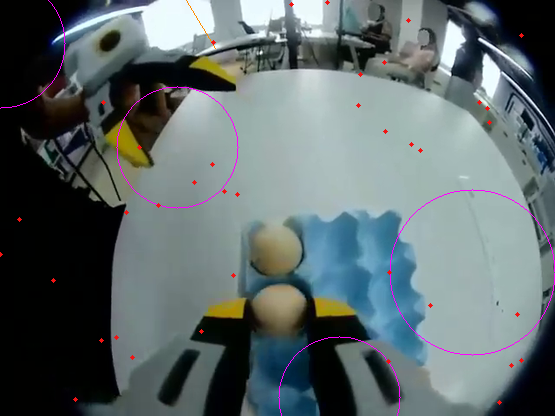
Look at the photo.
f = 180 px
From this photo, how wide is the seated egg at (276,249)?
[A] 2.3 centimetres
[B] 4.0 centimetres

B

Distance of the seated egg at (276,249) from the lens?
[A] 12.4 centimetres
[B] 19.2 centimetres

A

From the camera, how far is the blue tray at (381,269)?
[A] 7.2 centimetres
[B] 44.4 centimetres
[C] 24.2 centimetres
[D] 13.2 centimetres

D

